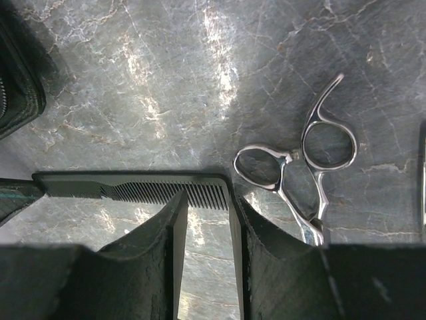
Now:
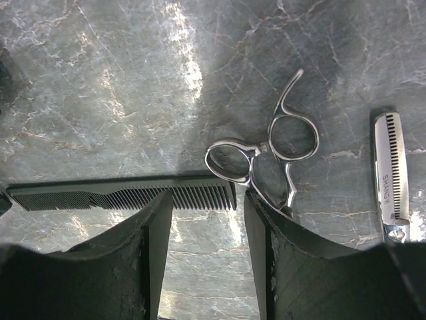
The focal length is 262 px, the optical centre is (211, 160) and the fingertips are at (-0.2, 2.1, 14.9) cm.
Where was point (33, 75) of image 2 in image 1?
[78, 71]
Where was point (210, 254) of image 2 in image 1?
[232, 260]
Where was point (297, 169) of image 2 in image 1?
[332, 179]
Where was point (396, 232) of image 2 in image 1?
out of view
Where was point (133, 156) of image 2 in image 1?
[164, 154]
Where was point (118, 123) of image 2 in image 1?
[152, 120]
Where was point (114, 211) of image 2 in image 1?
[141, 207]
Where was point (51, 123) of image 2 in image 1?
[90, 117]
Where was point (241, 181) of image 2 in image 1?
[270, 188]
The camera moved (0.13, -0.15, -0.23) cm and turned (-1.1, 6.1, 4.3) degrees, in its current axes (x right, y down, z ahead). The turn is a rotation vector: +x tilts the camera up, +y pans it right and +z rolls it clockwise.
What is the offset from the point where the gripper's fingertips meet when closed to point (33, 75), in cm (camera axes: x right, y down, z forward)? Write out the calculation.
Match in image 1: (78, 71)
Lens distortion: small
With the camera's turn undone = (78, 71) rotated by (1.1, -6.1, -4.3) degrees = (33, 71)
Parallax in y = 71 − 75 = -4 px, too small to triangulate
Depth by eye ≈ 13.5 cm
Right of the camera ≈ -9.3 cm
Down from the camera ≈ -4.5 cm
Offset = (right, down, depth) − fingertips = (-9.3, -4.5, 13.5) − (-0.2, 2.1, 14.9) = (-9.1, -6.6, -1.4) cm
Would closing now pinch that exact spot? no
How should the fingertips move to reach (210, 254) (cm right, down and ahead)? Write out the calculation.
Match in image 1: (232, 260)
Lens distortion: small
With the camera's turn undone = (232, 260) rotated by (1.1, -6.1, -4.3) degrees = (211, 253)
Parallax in x = 211 − 210 = 1 px, too small to triangulate
Depth by eye ≈ 19.8 cm
Right of the camera = (x − centre x) × depth ÷ focal length = (210 − 211) × 19.8 ÷ 262 = -0.1 cm
Down from the camera = (y − centre y) × depth ÷ focal length = (254 − 160) × 19.8 ÷ 262 = 7.1 cm
Offset = (right, down, depth) − fingertips = (-0.1, 7.1, 19.8) − (-0.2, 2.1, 14.9) = (0.1, 5.0, 4.9) cm
Would closing now pinch that exact spot? no
